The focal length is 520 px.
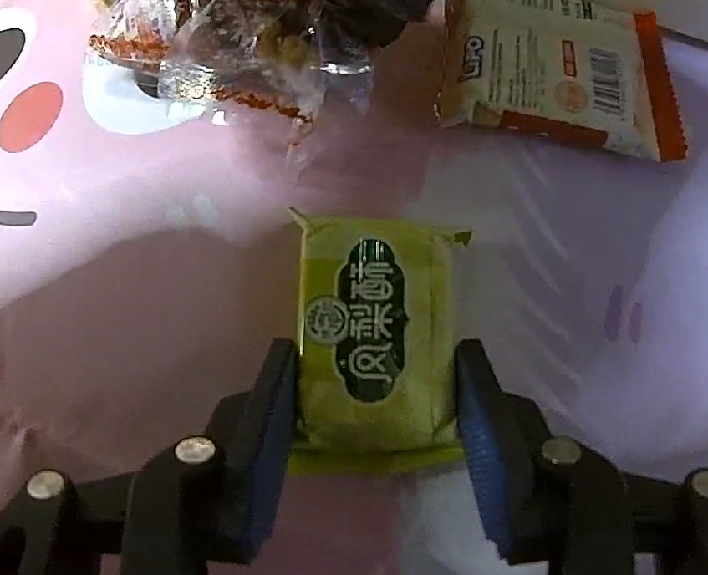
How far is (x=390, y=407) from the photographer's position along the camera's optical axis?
111 mm

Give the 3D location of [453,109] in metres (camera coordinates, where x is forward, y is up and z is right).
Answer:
(0.144, 0.053, 0.030)

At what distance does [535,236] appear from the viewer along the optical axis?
0.141 meters

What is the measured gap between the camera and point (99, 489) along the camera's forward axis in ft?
0.248

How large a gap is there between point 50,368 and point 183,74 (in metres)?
0.098

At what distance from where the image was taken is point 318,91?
13.6cm

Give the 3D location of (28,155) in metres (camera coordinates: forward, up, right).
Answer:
(0.162, 0.046, -0.125)

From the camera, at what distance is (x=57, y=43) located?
0.587 ft

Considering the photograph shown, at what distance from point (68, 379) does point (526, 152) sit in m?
0.158

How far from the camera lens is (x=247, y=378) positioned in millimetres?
135

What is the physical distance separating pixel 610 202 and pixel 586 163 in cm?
1.5

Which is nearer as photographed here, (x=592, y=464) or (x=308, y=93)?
(x=592, y=464)

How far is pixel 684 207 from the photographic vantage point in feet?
0.462

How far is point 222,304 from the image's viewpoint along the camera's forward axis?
14.1 centimetres

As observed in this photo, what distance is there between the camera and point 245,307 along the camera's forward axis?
141 mm

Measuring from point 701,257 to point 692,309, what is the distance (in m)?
0.018

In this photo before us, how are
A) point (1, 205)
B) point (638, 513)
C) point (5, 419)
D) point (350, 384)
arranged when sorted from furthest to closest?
point (1, 205) > point (5, 419) > point (350, 384) > point (638, 513)

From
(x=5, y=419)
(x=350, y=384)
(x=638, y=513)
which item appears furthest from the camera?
(x=5, y=419)

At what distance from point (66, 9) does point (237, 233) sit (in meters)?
0.155

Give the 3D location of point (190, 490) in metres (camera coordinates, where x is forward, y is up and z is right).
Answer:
(0.074, -0.033, -0.026)

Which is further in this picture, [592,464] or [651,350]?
[651,350]

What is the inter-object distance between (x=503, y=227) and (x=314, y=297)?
6.1 centimetres

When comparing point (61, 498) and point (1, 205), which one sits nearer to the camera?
point (61, 498)
